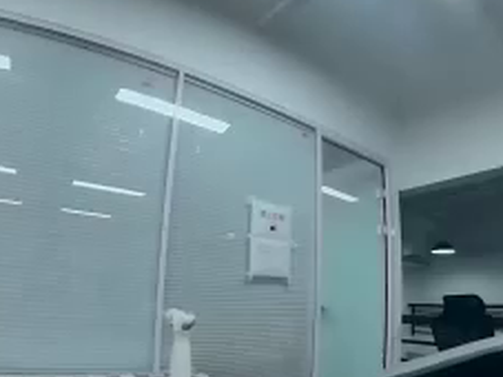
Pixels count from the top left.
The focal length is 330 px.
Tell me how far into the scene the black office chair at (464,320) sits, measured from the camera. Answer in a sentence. Along the camera's viewing axis, the black office chair at (464,320) is 194.7 cm out.
